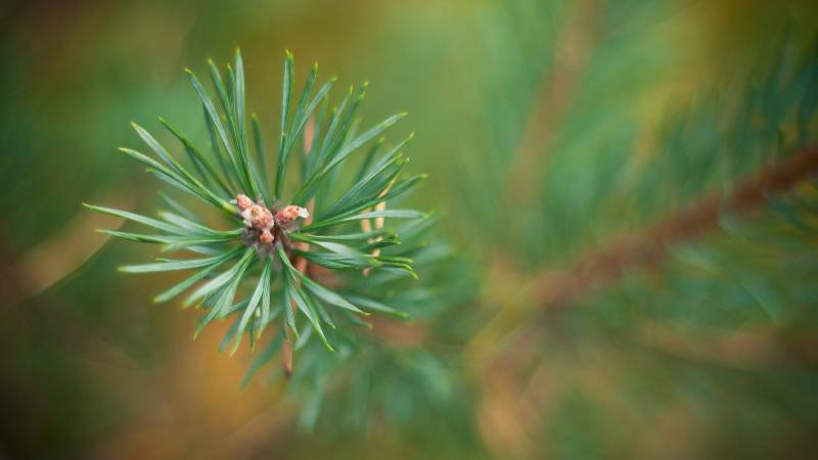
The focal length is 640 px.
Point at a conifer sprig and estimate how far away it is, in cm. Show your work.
Pixel: (272, 228)
Opposite edges: (134, 127), (404, 314)
Size in the image = sqrt((404 - 134)**2 + (314 - 127)**2) = 328 px
Physical size ~ 7.5 cm
Distance = focal length * physical size / size in the image = 640 * 7.5 / 328 = 14.6 cm
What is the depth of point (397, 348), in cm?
22.0
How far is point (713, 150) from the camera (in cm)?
22.1
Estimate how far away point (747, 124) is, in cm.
21.4
